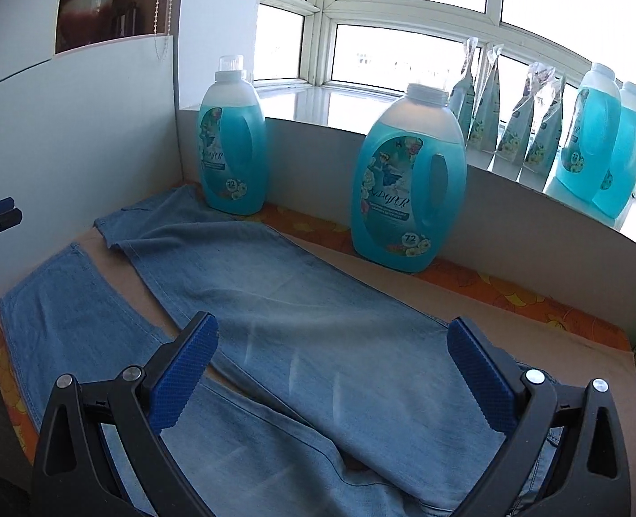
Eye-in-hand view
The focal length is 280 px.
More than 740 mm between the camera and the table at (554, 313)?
No.
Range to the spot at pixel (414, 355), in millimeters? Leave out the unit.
322
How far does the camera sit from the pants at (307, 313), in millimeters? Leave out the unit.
367
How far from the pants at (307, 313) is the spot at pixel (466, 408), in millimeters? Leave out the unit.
241
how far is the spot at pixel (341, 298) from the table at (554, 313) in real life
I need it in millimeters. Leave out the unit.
412
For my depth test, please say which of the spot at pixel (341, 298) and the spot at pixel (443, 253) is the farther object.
spot at pixel (443, 253)
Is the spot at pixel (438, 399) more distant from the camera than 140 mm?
Yes.
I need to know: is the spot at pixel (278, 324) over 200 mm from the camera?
Yes.
